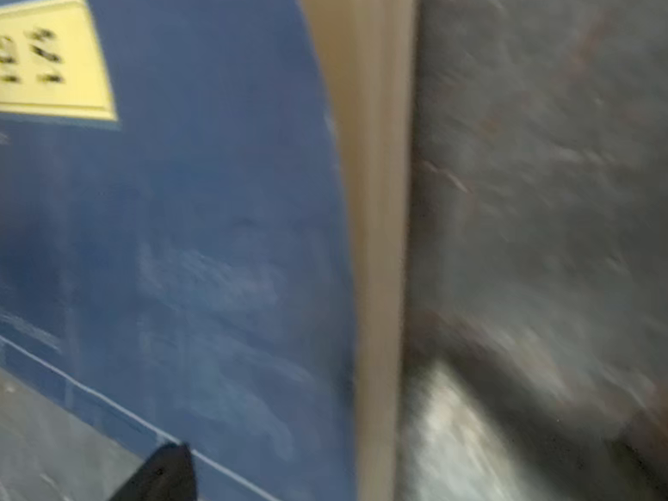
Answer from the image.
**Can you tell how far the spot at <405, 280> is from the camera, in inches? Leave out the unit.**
4.8

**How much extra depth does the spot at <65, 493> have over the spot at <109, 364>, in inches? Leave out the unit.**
1.9

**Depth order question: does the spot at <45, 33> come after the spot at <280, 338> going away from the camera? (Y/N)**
Y

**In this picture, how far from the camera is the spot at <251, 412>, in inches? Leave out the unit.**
5.5

